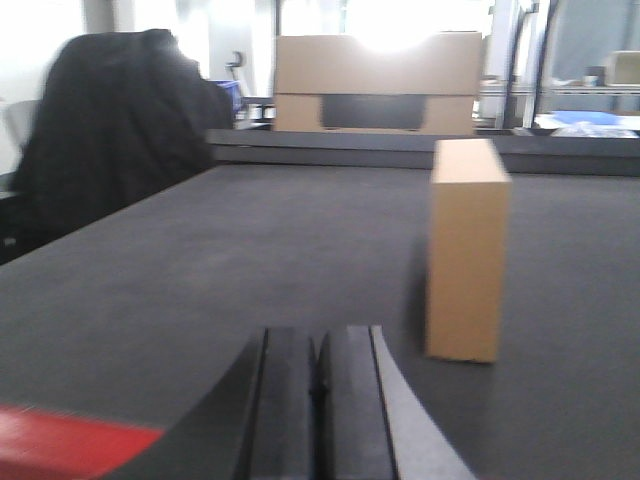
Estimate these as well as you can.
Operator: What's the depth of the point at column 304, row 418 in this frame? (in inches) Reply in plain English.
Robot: The depth is 3.2 inches.
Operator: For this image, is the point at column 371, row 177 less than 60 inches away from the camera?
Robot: Yep.
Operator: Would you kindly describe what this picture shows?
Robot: A dark gripper points across a dark grey surface towards an upright tan box, with a dark draped cloth or garment on the left and a large cardboard-coloured box in the background.
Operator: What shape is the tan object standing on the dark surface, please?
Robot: A tall rectangular box
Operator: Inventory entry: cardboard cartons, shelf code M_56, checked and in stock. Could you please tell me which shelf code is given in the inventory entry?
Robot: Shelf code M_56
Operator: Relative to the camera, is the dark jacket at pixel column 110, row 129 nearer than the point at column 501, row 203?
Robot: Nope.
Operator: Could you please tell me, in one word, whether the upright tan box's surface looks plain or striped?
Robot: Plain
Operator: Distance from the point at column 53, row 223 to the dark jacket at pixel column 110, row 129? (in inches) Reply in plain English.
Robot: Approximately 11.2 inches.
